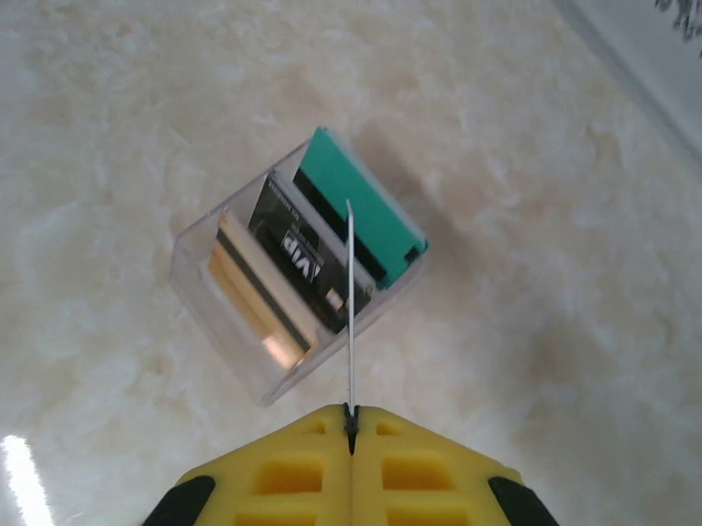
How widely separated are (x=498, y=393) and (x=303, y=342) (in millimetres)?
141

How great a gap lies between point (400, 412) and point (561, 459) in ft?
0.357

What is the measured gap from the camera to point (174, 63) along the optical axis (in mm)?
334

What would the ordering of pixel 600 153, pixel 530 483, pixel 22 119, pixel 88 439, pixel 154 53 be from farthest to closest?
pixel 600 153 → pixel 154 53 → pixel 22 119 → pixel 530 483 → pixel 88 439

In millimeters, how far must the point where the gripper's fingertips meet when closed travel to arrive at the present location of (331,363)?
186

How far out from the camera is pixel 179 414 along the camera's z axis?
0.841 feet

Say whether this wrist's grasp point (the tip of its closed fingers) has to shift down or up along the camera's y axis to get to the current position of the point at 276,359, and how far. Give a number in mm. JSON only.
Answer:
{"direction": "down", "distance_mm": 21}

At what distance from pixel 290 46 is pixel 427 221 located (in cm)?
18.6

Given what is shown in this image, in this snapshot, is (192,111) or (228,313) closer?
(228,313)

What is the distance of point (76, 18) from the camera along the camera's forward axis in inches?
13.21

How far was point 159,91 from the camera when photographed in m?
0.324

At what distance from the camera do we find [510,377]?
28.9 centimetres

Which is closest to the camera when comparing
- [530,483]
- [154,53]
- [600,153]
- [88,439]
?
[88,439]

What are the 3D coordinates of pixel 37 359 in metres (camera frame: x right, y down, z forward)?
(-0.187, 0.055, 0.255)

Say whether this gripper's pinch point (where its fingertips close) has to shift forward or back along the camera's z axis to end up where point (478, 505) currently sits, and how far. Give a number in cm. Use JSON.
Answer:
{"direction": "back", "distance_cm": 3.7}

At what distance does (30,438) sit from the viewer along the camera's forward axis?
242mm

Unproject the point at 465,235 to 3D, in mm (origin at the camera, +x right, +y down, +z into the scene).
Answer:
(84, -24, 319)

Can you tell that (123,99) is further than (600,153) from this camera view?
No

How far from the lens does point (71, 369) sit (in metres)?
0.256

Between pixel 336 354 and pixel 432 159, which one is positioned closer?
pixel 336 354

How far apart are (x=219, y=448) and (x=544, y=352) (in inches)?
8.72

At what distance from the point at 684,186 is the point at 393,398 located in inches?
12.13

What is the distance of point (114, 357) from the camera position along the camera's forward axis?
261 millimetres

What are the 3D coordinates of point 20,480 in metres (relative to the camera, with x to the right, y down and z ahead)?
(-0.182, 0.117, 0.235)

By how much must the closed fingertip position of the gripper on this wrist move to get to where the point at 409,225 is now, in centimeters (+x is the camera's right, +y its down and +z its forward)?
(3.1, -5.8, 13.8)

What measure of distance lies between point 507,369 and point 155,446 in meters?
0.226

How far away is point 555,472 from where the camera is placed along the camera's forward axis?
27.3 cm
